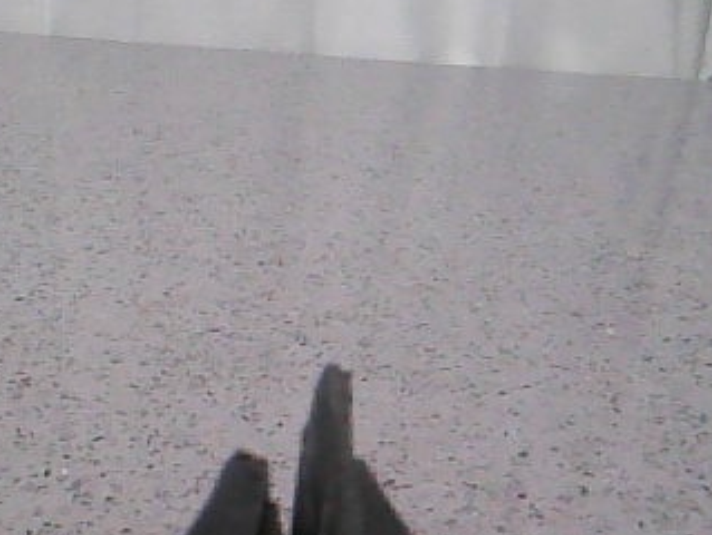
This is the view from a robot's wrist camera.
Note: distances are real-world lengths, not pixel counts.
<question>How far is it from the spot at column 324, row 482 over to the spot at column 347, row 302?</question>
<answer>0.266 metres</answer>
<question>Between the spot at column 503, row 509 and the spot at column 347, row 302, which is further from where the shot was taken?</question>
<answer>the spot at column 347, row 302</answer>
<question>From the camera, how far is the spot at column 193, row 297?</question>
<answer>0.371 metres</answer>
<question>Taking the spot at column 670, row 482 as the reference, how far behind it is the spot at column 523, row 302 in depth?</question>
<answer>0.101 metres</answer>
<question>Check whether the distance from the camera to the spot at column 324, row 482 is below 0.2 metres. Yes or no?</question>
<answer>yes</answer>
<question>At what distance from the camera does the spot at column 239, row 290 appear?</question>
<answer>0.379 metres</answer>
